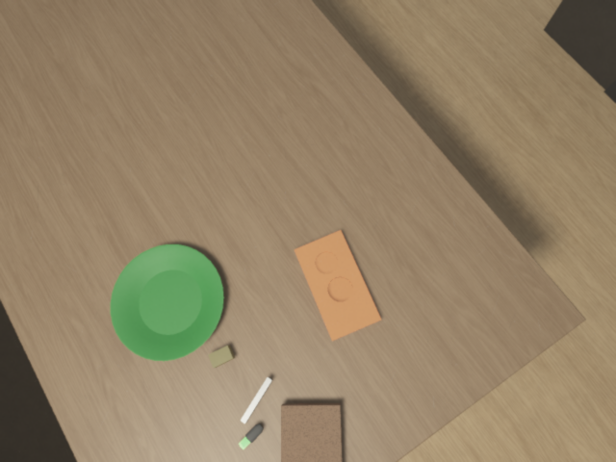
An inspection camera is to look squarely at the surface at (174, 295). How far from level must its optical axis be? About 90°.
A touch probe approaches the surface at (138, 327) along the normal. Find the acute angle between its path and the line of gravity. About 23°.
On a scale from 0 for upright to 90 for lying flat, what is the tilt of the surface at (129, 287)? About 66°.
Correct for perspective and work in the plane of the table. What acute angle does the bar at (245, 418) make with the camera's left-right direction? About 57°.
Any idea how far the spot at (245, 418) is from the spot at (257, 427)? About 22 millimetres.
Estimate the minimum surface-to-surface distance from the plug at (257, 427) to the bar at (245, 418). About 12 millimetres.
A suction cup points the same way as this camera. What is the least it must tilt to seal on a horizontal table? About 15°.
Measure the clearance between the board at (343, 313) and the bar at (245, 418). About 109 millimetres.
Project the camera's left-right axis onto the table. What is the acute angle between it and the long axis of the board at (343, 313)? About 67°.
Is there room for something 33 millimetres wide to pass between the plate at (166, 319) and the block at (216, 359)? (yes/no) No.
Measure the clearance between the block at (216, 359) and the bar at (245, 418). About 61 millimetres.
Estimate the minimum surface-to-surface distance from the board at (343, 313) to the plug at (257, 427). About 164 millimetres.
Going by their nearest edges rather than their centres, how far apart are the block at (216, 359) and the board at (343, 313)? About 152 millimetres.
